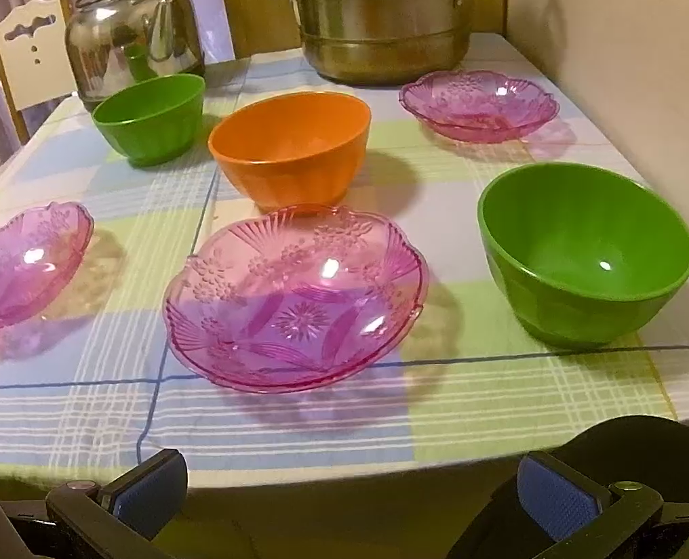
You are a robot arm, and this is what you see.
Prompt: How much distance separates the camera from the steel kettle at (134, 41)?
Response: The depth is 667 mm.

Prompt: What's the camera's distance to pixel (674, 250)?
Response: It's about 291 mm away.

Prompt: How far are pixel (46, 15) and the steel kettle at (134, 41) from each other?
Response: Somewhere around 1176 mm.

